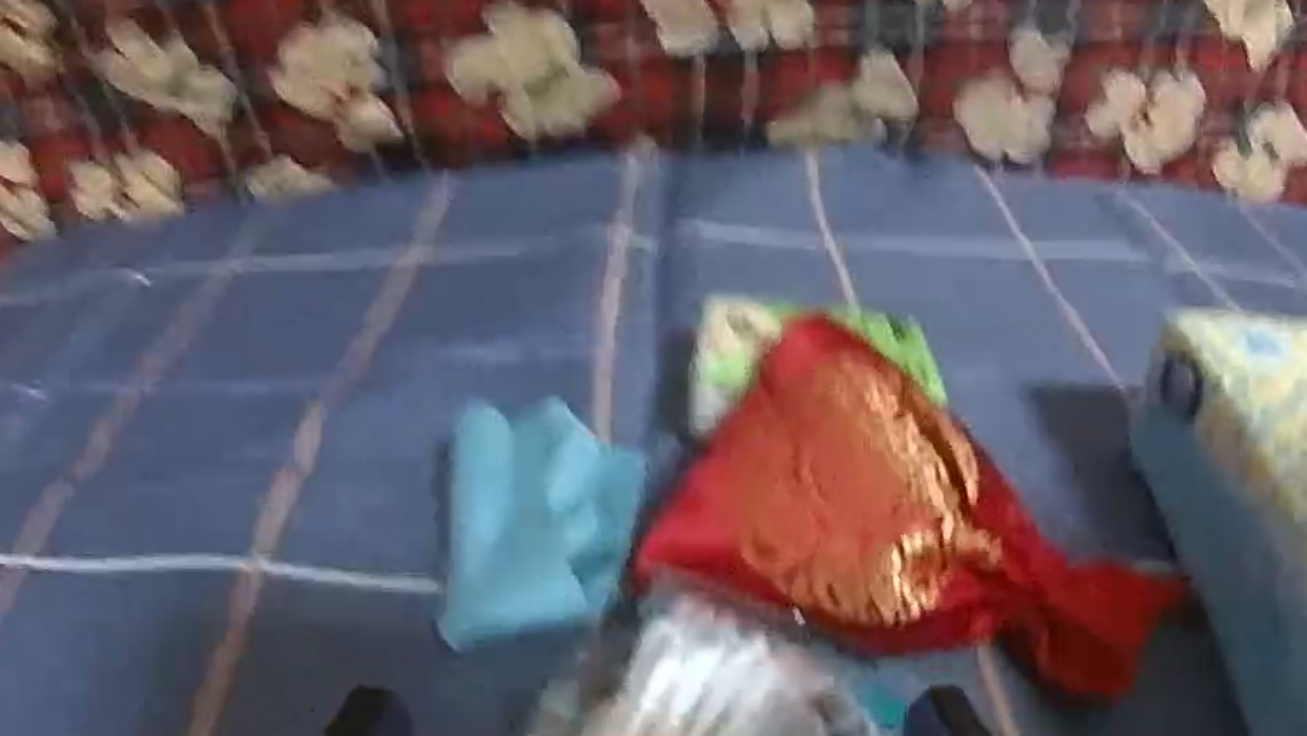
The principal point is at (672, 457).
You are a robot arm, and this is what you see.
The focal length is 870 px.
Estimate where the shiny red foil wrapper is relative to the camera in 3D, returning x, y, z in centimetres with axes x right, y down, z forward.
(4.6, 0.8, 18.4)
Give me the signed offset of the limp blue glove from the camera along each of the axes x right, y down, z forward, in centimetres.
(-2.8, 1.1, 20.0)
how far is the small green packet from the camera along each axis (x right, y down, z forward)? give three numbers in centimetres.
(2.6, -3.5, 23.2)
